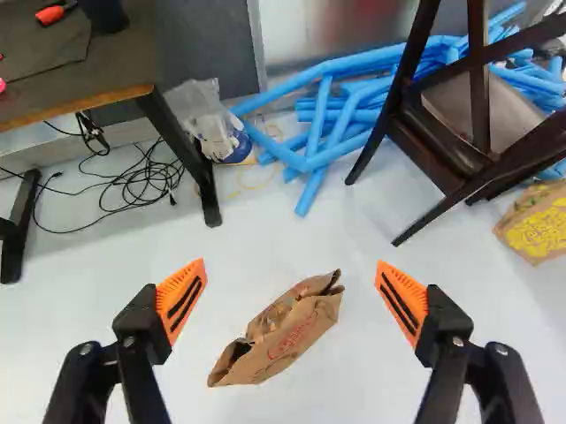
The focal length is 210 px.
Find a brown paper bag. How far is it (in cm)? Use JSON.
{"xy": [531, 227], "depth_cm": 82.1}
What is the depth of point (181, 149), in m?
0.734
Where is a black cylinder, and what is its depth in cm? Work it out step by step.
Pixel: (109, 19)
Edge pixels: (87, 16), (126, 16)
Size in pixels = 126 - 87 = 39 px
Real size ~ 7.7 cm
Distance from the camera = focal length * real size / size in pixels = 210 * 7.7 / 39 = 41.5 cm
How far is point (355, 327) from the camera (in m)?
0.794
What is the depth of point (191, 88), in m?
0.808
